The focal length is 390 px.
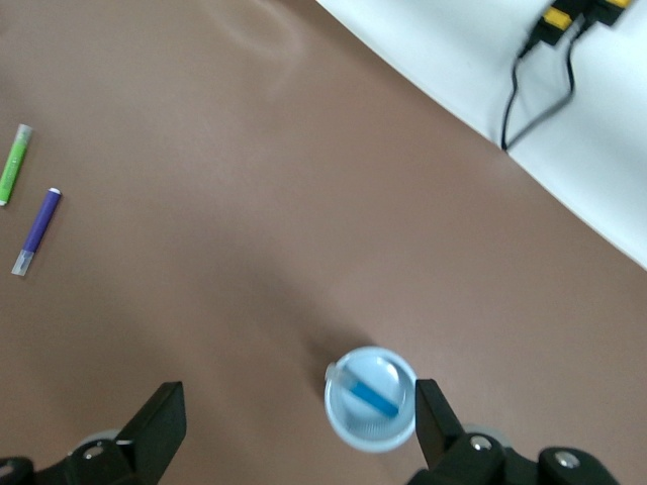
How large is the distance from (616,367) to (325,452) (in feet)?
1.10

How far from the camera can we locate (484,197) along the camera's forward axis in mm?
493

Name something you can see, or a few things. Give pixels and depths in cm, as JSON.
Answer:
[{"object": "blue marker", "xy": [371, 394], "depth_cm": 40.1}]

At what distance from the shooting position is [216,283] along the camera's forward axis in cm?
50.9

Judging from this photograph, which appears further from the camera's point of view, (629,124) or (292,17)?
(292,17)

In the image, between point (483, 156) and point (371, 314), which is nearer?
point (371, 314)

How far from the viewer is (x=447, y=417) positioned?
0.389 feet

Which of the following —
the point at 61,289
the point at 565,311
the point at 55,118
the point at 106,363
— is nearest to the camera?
the point at 565,311

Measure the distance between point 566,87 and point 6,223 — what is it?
0.82 meters

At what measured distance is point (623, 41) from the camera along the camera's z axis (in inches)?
21.00

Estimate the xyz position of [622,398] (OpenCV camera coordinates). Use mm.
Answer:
(319, 167, 418)

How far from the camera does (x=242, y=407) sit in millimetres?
465

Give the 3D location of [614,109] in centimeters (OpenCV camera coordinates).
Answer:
(38.0, -17.7, 51.1)

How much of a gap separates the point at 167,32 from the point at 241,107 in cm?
20.1

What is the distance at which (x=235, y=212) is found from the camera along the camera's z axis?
532mm

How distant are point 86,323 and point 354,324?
0.36 meters

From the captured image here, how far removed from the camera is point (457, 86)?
1.811ft

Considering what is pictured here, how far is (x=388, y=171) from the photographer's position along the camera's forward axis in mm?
520
